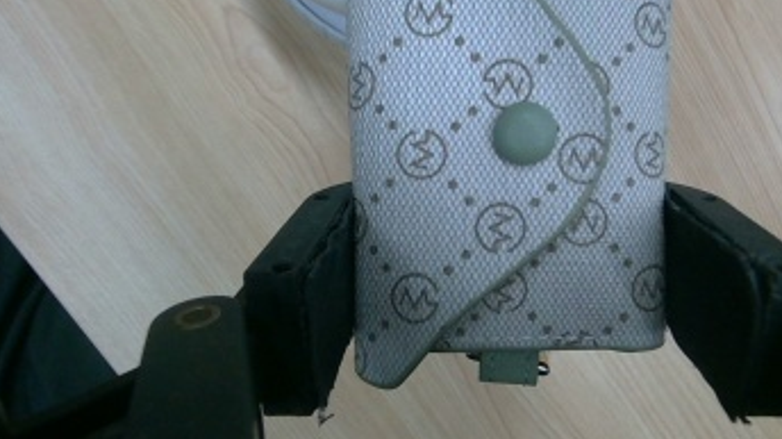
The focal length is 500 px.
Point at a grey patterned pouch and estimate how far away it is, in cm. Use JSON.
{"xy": [510, 126], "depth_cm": 8.3}
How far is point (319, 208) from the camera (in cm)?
8.5
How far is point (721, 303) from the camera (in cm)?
7.4
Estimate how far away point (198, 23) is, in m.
0.23
